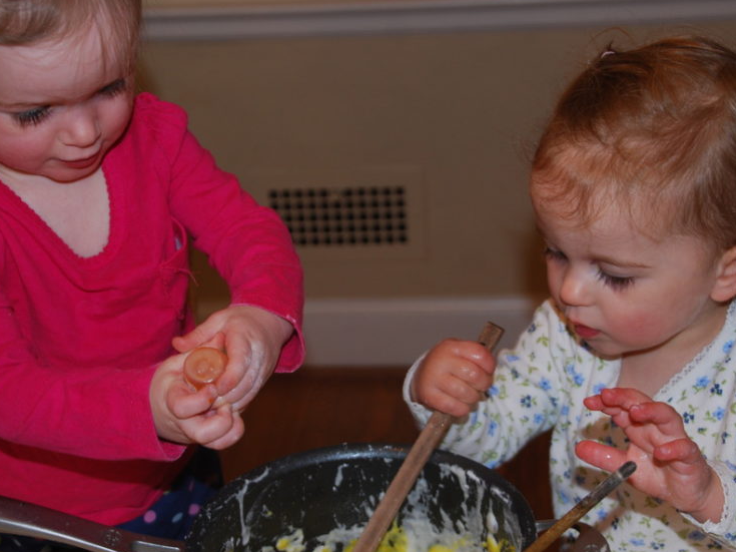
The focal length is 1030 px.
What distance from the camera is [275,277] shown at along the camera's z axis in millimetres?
1027

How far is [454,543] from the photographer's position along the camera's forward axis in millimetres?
937

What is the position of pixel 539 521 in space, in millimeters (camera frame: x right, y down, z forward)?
(133, 191, 799)

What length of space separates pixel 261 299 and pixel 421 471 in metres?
0.23

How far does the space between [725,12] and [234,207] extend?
1.50 m

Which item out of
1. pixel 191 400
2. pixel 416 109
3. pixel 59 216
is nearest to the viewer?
pixel 191 400

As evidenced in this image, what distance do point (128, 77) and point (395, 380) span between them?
1784mm

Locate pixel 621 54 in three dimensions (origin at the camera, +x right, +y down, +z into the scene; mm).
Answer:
(248, -216, 1013)

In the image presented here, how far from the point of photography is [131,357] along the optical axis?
112 centimetres

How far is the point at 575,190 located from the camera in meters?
0.95

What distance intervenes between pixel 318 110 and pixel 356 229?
32 centimetres

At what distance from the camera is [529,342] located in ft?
3.91

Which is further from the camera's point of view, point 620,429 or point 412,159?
point 412,159

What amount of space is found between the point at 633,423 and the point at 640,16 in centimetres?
159

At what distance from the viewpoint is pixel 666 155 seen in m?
0.94

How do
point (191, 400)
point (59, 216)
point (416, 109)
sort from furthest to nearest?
point (416, 109) → point (59, 216) → point (191, 400)

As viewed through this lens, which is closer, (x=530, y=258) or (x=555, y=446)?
(x=555, y=446)

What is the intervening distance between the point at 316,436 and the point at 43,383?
5.09 ft

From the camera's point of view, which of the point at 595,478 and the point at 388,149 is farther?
the point at 388,149

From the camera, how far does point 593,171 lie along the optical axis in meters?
0.95

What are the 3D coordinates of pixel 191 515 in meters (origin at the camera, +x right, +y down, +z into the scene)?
(-0.21, 0.29, 1.23)

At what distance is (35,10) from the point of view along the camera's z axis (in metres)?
0.85

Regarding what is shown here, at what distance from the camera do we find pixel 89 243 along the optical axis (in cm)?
109
